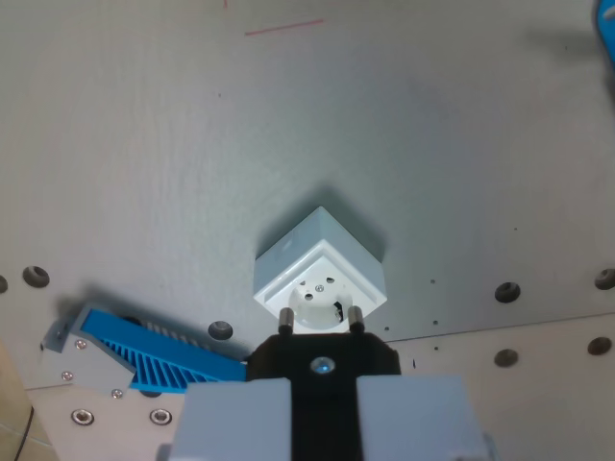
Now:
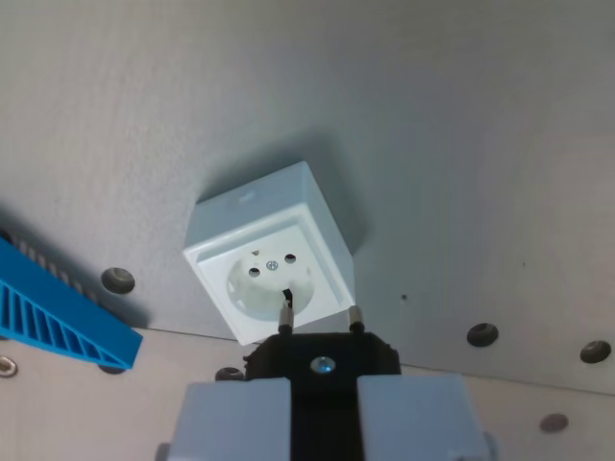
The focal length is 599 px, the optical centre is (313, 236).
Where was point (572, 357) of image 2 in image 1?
[588, 289]
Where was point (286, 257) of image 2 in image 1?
[327, 280]
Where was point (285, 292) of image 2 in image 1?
[336, 304]
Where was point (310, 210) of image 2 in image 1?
[330, 242]
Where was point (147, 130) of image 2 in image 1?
[206, 220]
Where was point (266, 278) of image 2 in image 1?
[319, 298]
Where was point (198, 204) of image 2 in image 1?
[257, 259]
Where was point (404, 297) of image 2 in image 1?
[432, 281]
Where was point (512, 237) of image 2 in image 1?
[498, 212]
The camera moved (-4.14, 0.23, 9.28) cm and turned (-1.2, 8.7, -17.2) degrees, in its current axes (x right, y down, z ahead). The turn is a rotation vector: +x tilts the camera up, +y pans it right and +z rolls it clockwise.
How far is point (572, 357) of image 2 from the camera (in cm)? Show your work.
In image 1: (588, 289)
Lens distortion: small
With the camera's turn undone = (588, 289) rotated by (1.2, -8.7, 17.2) degrees = (461, 336)
Parallax in x = 461 - 572 = -111 px
Pixels from centre = 461 - 313 = 148 px
Depth = (focal length * move right - pixels from centre * move ahead) / parallax = (599 * (-4.14) - 148 * 9.28) / (-111) = (-2479.86 - 1373.44) / (-111) = -3853.3 / (-111) = 34.7 cm
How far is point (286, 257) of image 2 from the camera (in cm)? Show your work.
In image 1: (327, 280)
Lens distortion: small
With the camera's turn undone = (327, 280) rotated by (1.2, -8.7, 17.2) degrees = (225, 256)
Parallax in x = 225 - 286 = -61 px
Pixels from centre = 225 - 313 = -88 px
Depth = (focal length * move right - pixels from centre * move ahead) / parallax = (599 * (-4.14) - (-88) * 9.28) / (-61) = (-2479.86 - (-816.64)) / (-61) = -1663.22 / (-61) = 27.3 cm
